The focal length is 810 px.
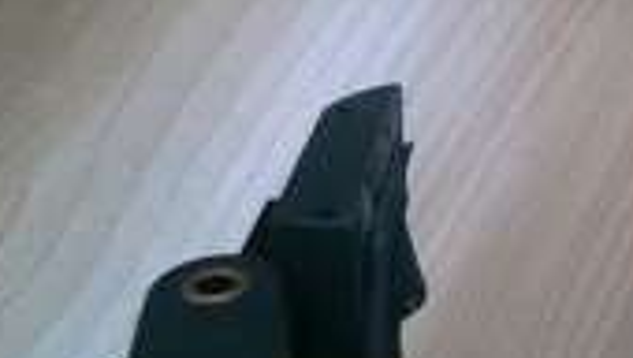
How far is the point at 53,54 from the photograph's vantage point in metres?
0.189

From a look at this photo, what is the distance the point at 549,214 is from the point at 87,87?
4.13 inches

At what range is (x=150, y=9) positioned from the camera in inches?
7.63

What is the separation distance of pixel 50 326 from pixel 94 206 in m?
0.025

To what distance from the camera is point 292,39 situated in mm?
192

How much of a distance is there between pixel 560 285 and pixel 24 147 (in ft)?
0.382

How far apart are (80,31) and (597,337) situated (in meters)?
0.132

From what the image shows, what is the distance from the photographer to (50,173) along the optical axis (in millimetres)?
179

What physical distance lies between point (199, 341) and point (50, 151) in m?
0.123

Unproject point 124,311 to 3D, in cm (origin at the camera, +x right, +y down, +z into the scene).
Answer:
(-3.6, 2.6, 16.9)

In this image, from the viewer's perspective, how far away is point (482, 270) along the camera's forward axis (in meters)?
0.171

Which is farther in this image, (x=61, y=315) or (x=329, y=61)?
(x=329, y=61)

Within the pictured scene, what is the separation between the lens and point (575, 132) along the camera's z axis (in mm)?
183

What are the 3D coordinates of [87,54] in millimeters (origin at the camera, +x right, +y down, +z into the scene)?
(-49, -28, 190)

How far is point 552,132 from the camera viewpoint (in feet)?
0.601

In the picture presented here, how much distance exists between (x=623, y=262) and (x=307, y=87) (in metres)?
0.081

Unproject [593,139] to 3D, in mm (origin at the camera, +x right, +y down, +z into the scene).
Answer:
(65, -9, 182)

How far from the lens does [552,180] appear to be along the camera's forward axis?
17.9cm

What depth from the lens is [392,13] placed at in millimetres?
195
